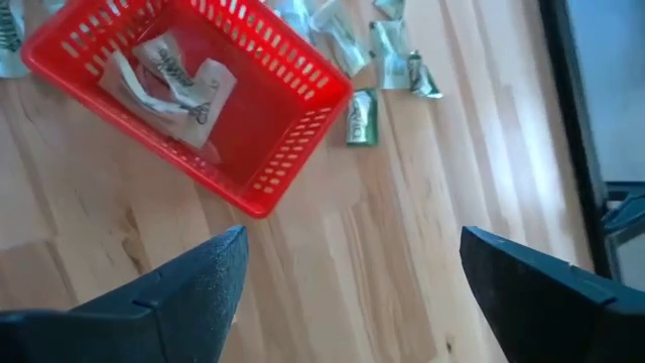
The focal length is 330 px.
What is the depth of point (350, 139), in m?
0.280
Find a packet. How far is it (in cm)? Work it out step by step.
Position in the image: (364, 106)
Edges: (361, 90), (361, 145)
Size in the image = 145 - 90 = 55 px
True size ≈ 4.8 cm
Depth = focal length · true size / size in the image = 330 · 4.8 / 55 = 28.8 cm
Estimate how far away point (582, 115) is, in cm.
37.1
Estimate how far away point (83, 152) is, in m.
0.217
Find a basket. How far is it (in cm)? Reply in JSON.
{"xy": [287, 101], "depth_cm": 26.6}
